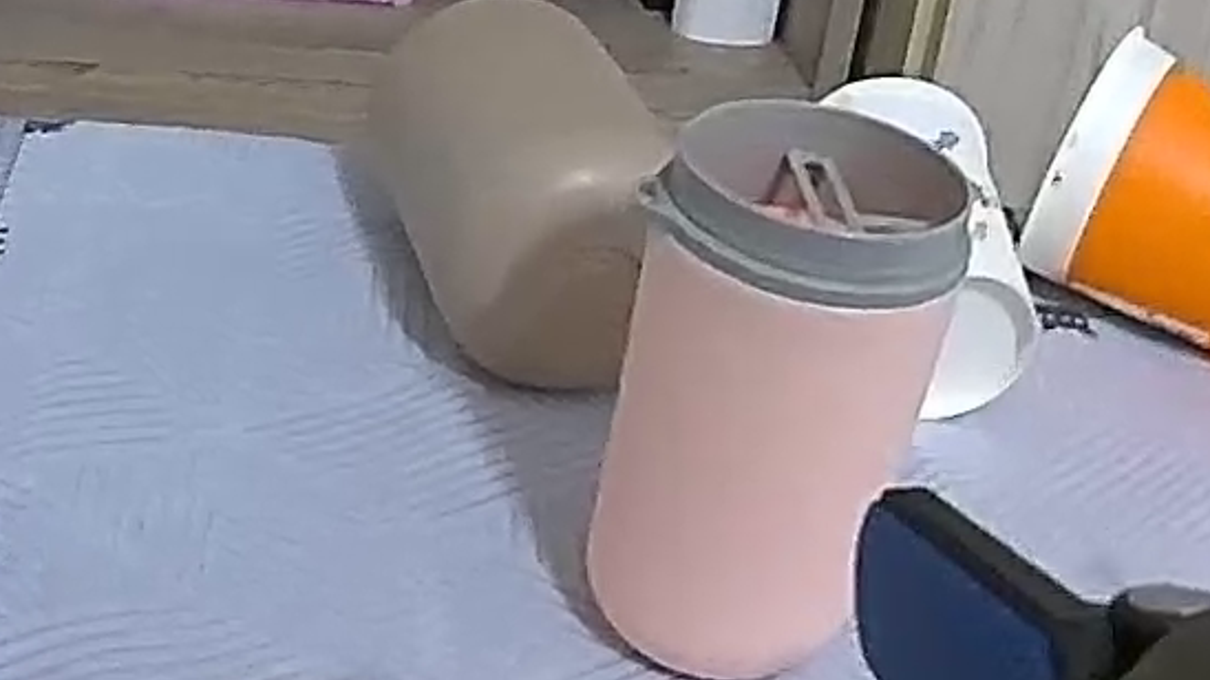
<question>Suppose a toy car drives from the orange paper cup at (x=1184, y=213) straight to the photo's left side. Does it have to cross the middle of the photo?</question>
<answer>yes</answer>
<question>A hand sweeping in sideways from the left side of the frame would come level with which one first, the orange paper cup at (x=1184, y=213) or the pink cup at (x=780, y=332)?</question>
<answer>the pink cup</answer>
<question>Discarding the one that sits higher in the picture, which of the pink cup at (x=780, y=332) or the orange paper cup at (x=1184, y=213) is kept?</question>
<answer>the pink cup</answer>
